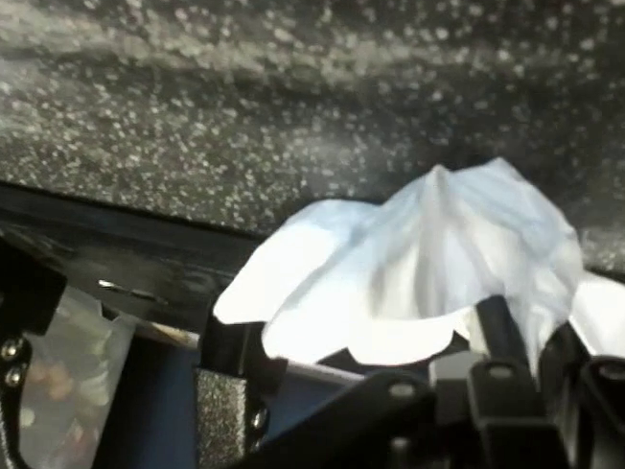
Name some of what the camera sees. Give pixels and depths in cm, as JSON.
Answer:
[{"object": "crumpled white tissue", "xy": [427, 257], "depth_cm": 15.9}, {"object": "black stand", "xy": [91, 230], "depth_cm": 26.2}]

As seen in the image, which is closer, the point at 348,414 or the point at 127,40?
the point at 348,414

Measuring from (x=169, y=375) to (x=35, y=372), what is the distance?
0.460ft

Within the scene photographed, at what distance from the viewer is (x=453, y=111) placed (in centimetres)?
13.7

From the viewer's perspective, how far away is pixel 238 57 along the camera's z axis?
14.4cm

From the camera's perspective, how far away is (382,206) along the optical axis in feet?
0.59

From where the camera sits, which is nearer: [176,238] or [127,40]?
[127,40]

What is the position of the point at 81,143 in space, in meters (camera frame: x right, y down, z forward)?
(-0.067, -0.027, 0.217)

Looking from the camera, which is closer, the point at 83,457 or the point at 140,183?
the point at 140,183

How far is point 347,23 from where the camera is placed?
4.79 inches

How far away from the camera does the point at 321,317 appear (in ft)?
0.57

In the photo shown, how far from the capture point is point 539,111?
0.417ft

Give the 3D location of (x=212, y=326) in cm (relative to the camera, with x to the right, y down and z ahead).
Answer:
(-3.4, 3.2, 24.8)

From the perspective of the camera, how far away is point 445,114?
13.8 centimetres

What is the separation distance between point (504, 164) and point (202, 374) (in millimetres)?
142

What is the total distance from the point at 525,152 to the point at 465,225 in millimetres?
24

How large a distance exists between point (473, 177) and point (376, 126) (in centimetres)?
2.5

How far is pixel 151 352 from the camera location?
1.869 ft
